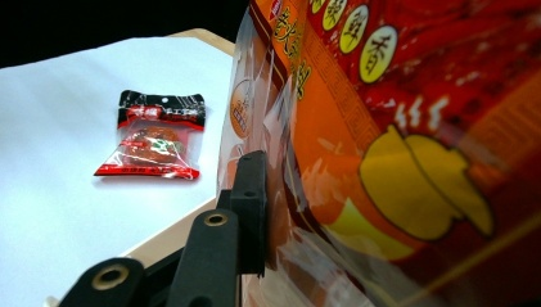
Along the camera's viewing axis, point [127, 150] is 31.8 centimeters out.
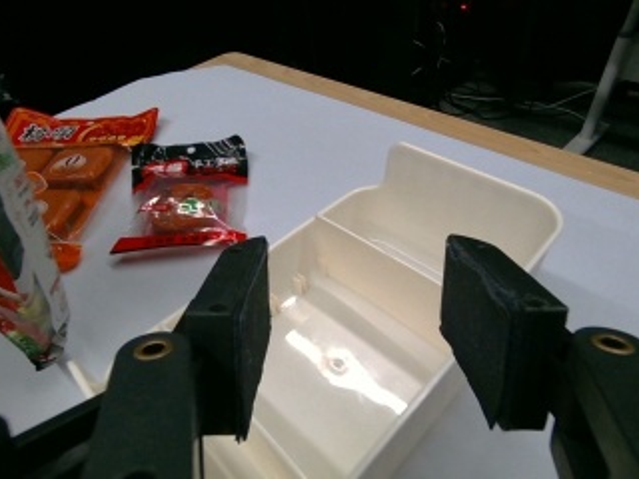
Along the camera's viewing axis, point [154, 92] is 60.5 centimeters out.
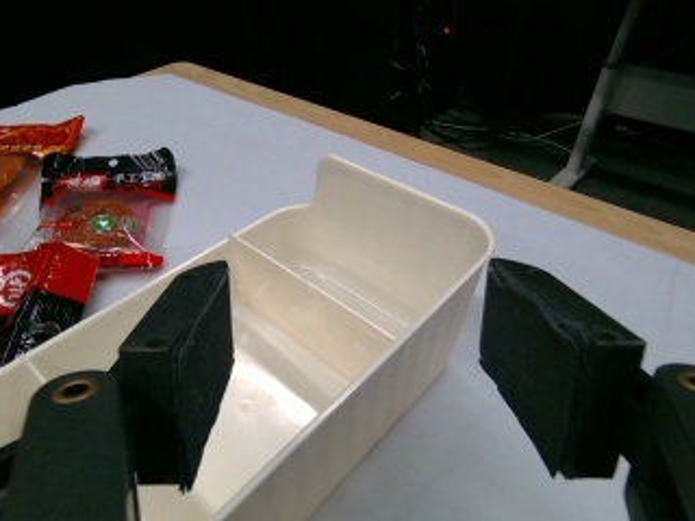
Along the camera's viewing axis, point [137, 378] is 6.8 centimeters out.
